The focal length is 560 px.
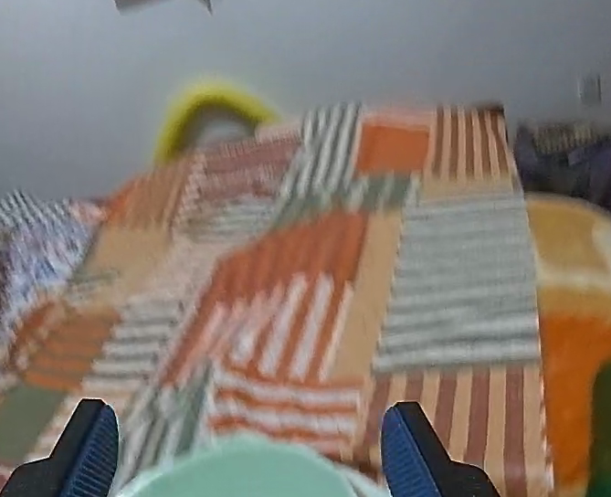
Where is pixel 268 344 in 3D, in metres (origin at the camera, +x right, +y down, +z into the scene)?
(-0.030, 0.079, 0.456)

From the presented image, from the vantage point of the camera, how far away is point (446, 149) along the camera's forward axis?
0.841 metres

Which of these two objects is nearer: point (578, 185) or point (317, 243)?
point (317, 243)

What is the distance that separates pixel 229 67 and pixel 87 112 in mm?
479

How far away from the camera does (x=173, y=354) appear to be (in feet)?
1.684

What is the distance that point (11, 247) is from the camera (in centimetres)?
105.5

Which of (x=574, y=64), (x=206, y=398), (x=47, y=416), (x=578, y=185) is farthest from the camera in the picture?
(x=574, y=64)

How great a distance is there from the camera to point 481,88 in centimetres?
172.2

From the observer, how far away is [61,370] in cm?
54.1

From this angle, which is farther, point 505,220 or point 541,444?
point 505,220

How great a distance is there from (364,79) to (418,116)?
2.692 feet

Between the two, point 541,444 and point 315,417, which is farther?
point 315,417

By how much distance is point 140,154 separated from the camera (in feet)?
5.775

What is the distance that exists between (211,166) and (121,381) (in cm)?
54.5

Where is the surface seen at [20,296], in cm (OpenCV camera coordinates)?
(-54.5, 8.9, 98.4)

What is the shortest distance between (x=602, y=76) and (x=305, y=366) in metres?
1.789

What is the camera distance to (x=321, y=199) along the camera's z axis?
0.785m

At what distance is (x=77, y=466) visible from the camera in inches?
3.53

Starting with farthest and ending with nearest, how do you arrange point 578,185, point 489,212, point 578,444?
point 578,185 > point 489,212 > point 578,444

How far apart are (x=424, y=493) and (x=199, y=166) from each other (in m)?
0.941

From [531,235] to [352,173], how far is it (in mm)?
368

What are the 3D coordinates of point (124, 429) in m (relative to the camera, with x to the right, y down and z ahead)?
(-0.152, 0.154, 0.445)

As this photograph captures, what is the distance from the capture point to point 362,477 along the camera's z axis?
32.4 centimetres
